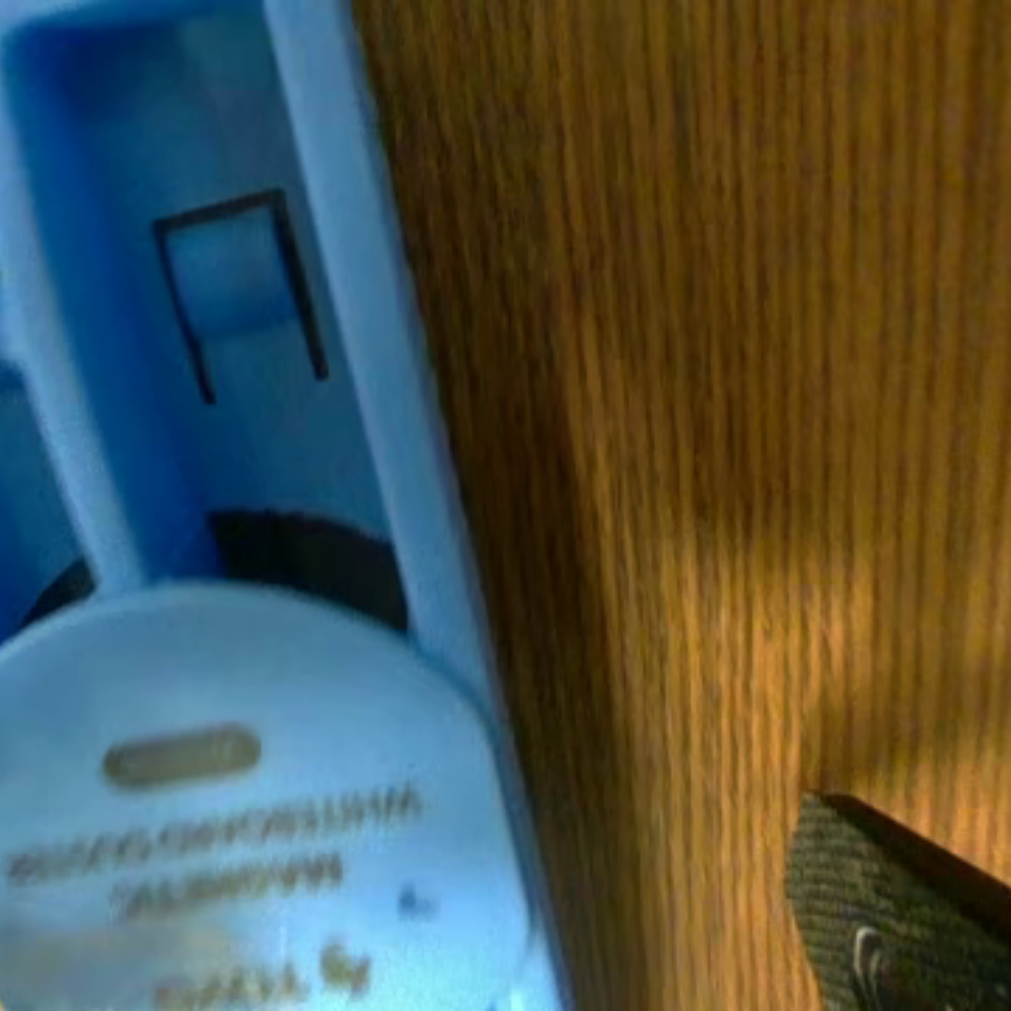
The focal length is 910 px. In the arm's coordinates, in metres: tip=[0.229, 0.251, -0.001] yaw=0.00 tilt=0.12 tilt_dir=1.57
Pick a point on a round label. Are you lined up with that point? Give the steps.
Round label: pixel (206, 801)
Where the gripper would land: (386, 836)
Offset right in the image ≈ -0.015 m
Offset up in the image ≈ 0.017 m
Image right, in the arm's axes = (cos(yaw), sin(yaw)) = (cos(0.00), sin(0.00)) = (1.000, 0.000)
Image up, in the arm's axes = (-sin(yaw), cos(yaw)) = (0.000, 1.000)
Move = offset right * image right + offset up * image up = -0.015 * (1.000, 0.000) + 0.017 * (0.000, 1.000) = (-0.015, 0.017) m
Target = tip + move = (0.229, 0.251) + (-0.015, 0.017) = (0.214, 0.268) m
Length of the move = sqrt((-0.015)^2 + 0.017^2) = 0.023 m
Lined up (within 0.02 m)? 0.023 >= 0.02, so no
